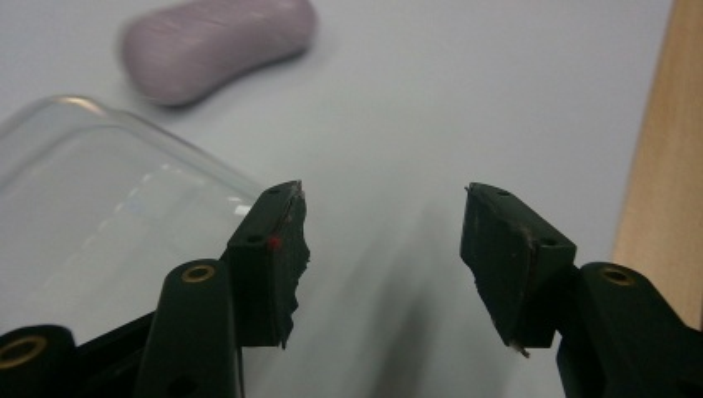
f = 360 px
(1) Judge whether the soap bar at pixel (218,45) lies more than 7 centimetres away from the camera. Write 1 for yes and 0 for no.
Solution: 1
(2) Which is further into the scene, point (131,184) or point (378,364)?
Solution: Point (131,184)
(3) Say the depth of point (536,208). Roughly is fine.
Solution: Around 14 centimetres
